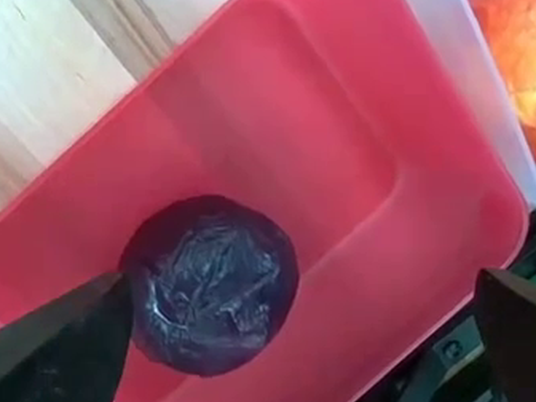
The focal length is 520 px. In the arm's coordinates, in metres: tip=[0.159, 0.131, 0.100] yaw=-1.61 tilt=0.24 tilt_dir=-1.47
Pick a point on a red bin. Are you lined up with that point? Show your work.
Red bin: at (59, 249)
Spot straight below the gripper: (219, 168)
Gap right in the image: about -0.064 m
Gap up in the image: about -0.028 m
Image right, in the arm's axes = (cos(yaw), sin(yaw)) = (cos(-1.61), sin(-1.61)) = (-0.039, -0.999)
Image up, in the arm's axes = (-sin(yaw), cos(yaw)) = (0.999, -0.039)
Move = gap right * image right + gap up * image up = -0.064 * (-0.039, -0.999) + (-0.028) * (0.999, -0.039) = (-0.025, 0.065) m
Target = tip + move = (0.159, 0.131) + (-0.025, 0.065) = (0.134, 0.196) m
Distance to move = sqrt((-0.025)^2 + 0.065^2) = 0.070 m
Lined up (within 0.02 m)? 0.070 >= 0.02, so no
